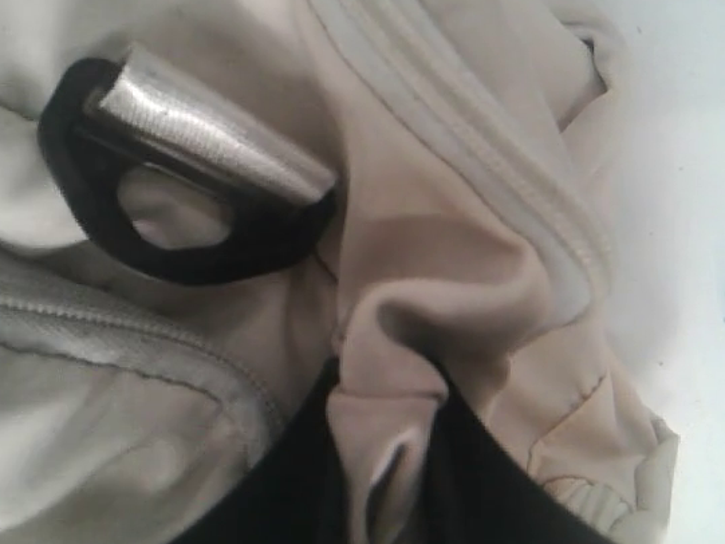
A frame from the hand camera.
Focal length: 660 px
What is the depth value of the spot at (x=402, y=418) (inches)?
=> 3.7 inches
Depth of the spot at (x=673, y=71) from the viewer (inches)?
=> 7.0 inches
Would you say the spot at (x=688, y=395) is behind the spot at (x=306, y=537), depth-wise, from the camera's view? Answer yes or no.
=> yes
Is it more than 3 inches from the camera to the spot at (x=662, y=399)? Answer yes or no.
=> yes
What depth does the camera see the spot at (x=693, y=225) at (inches)?
=> 7.4 inches
What is the distance between the camera and the spot at (x=660, y=185) (inches)?
=> 7.4 inches
Please compute the straight-line distance between the spot at (x=673, y=71) and the spot at (x=662, y=399). (Unit: inches)
=> 3.8 inches
